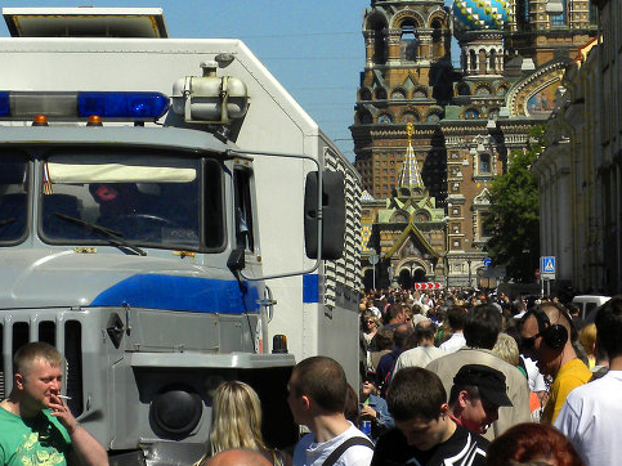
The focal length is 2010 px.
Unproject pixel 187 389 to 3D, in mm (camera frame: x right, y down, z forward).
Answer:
(-668, 848, 10997)

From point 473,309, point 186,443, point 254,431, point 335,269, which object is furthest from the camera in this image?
point 335,269

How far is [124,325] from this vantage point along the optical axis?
35.2 ft

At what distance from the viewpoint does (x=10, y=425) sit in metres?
8.28

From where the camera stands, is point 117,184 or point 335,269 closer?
point 117,184

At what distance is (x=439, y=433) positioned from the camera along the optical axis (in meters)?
6.94

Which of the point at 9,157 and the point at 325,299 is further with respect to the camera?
the point at 325,299

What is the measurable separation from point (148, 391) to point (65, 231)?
1.23 meters

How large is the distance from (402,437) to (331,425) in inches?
34.3

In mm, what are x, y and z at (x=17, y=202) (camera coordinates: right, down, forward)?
(-1685, -176, 11679)

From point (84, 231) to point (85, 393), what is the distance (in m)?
1.41

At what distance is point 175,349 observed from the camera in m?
11.2

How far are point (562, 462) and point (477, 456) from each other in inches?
50.0

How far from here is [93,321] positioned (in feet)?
34.6

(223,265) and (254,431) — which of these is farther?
(223,265)

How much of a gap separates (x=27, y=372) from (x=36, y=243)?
3323 mm

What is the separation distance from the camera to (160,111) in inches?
489

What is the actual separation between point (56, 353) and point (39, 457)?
1.46ft

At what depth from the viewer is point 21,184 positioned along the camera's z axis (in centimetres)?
1173

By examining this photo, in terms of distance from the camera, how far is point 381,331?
94.6 feet

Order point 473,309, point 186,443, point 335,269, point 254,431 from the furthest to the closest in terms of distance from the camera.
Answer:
point 335,269 → point 473,309 → point 186,443 → point 254,431

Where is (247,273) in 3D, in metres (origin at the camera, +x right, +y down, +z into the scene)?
(-0.39, 0.25, 12.45)

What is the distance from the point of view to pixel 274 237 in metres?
13.0
